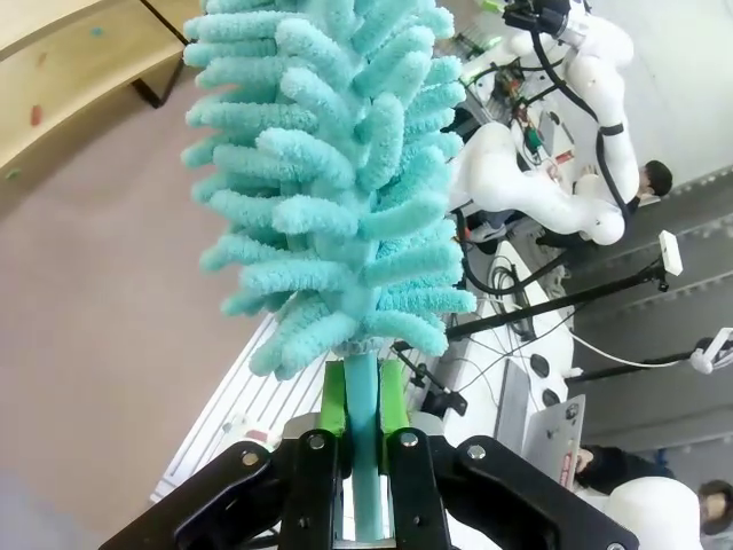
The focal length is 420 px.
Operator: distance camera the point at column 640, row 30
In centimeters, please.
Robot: 291.0
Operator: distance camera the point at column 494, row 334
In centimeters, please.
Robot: 120.2
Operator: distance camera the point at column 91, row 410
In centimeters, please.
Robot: 47.4
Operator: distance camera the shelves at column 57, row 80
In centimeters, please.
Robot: 40.8
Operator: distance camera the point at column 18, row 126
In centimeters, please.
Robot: 36.5
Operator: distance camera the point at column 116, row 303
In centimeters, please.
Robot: 54.5
